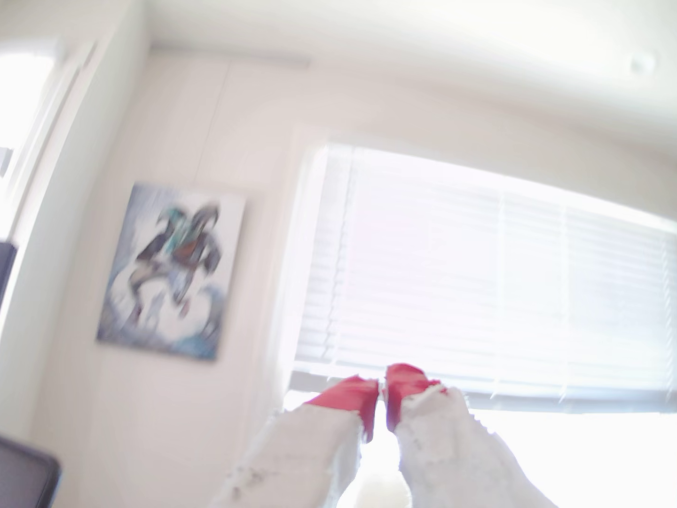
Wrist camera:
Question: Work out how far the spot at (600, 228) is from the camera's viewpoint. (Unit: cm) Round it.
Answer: It's about 193 cm away.

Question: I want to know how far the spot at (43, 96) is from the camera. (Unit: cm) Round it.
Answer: Around 151 cm.

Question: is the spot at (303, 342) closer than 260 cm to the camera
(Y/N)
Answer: Y

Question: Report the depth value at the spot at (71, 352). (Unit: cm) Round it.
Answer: About 166 cm.

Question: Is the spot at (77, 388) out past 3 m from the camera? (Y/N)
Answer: N

